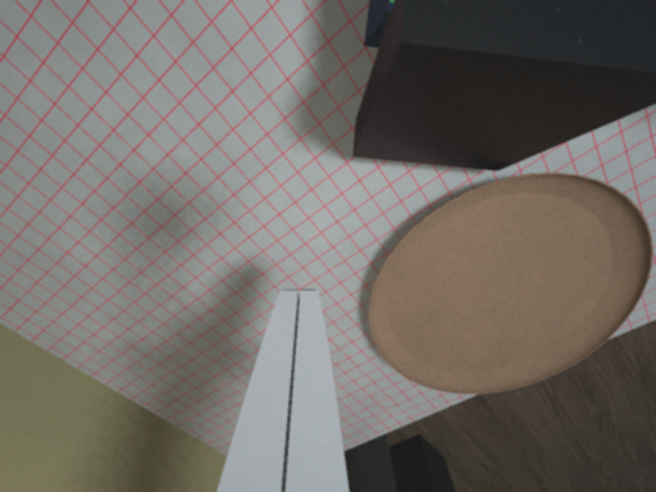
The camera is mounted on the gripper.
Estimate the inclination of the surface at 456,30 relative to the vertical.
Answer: 62°
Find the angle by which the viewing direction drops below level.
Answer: 63°
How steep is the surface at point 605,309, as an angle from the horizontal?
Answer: 27°
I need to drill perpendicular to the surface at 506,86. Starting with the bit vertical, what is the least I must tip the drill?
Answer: 62°
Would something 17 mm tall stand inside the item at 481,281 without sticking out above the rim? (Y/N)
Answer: N
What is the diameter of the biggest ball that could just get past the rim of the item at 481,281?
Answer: 201 mm
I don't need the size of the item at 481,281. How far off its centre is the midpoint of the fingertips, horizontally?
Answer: 159 mm
